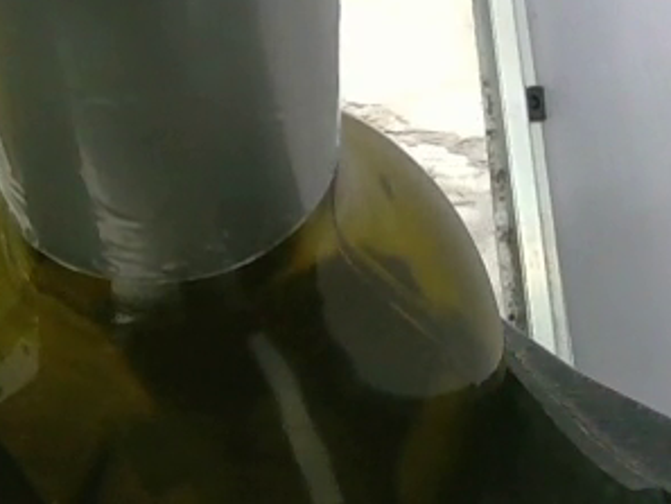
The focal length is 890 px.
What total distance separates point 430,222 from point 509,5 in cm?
27.1

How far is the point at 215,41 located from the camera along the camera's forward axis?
65 millimetres

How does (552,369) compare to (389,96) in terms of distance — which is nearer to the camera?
(552,369)

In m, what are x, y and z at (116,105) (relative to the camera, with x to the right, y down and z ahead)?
(-0.017, -0.011, 0.067)

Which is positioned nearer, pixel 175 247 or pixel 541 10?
pixel 175 247

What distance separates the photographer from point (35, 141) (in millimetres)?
72

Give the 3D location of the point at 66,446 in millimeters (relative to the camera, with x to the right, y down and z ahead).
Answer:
(-28, 20, 91)

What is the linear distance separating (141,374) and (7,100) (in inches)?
1.26

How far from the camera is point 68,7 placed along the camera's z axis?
0.060 m

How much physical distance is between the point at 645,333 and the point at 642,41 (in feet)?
0.335

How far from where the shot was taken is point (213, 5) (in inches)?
2.48

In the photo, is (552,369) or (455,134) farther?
(455,134)

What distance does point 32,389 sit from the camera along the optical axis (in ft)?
0.298

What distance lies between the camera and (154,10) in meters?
0.061

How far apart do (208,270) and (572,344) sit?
0.992 ft

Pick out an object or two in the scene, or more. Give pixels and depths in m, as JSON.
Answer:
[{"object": "wine bottle", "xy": [211, 405], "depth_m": 0.090}]

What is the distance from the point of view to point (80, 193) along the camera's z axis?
0.075 metres

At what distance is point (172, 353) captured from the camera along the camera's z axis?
0.289 ft
